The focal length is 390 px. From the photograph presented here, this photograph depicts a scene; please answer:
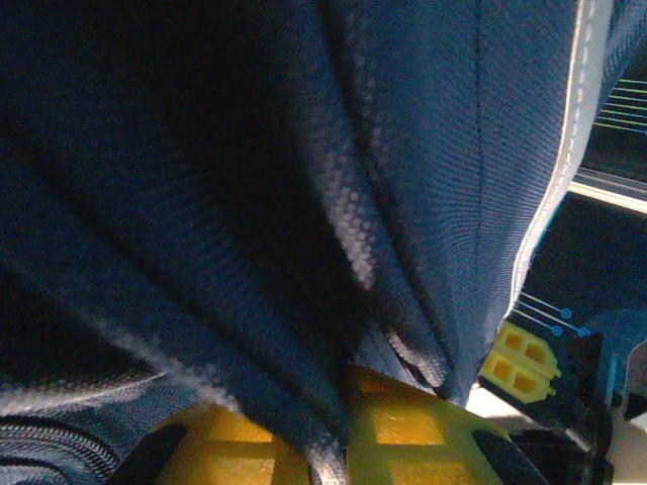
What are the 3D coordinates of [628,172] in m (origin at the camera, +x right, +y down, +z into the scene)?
(0.551, -0.126, 0.703)

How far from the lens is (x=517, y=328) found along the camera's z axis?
21.4 cm

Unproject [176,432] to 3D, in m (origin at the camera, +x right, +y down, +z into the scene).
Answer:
(-0.023, 0.030, 0.062)

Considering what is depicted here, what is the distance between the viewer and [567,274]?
75.0cm

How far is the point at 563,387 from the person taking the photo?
0.650 ft

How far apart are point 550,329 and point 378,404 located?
0.798m

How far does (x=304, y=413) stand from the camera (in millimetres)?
68

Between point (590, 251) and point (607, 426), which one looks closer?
point (607, 426)

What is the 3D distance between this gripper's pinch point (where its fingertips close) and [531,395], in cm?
14.8

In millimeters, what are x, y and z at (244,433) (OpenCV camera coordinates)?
(-13, 32, 64)

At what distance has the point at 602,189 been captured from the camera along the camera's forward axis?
74.3 cm

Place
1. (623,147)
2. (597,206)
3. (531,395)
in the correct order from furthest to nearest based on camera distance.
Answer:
(597,206), (623,147), (531,395)

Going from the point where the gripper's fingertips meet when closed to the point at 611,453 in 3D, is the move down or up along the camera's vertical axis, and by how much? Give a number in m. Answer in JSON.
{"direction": "down", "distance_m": 0.071}

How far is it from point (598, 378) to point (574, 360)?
14 mm

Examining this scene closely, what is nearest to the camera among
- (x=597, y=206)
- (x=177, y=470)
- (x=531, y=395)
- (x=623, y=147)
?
(x=177, y=470)

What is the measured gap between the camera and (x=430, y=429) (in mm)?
68

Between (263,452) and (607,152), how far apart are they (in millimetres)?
830

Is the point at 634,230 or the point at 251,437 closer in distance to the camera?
the point at 251,437

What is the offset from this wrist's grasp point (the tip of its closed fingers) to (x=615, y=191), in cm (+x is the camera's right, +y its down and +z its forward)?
(54.7, -12.9, 63.8)

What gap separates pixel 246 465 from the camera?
59 millimetres

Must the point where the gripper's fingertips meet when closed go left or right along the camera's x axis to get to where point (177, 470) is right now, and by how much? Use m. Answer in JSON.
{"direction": "left", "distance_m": 0.021}

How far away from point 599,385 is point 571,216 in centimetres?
68.2

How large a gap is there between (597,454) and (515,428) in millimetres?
39

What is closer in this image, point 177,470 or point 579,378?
point 177,470

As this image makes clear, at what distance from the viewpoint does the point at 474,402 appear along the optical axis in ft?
0.666

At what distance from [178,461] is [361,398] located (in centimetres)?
3.3

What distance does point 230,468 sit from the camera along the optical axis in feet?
0.194
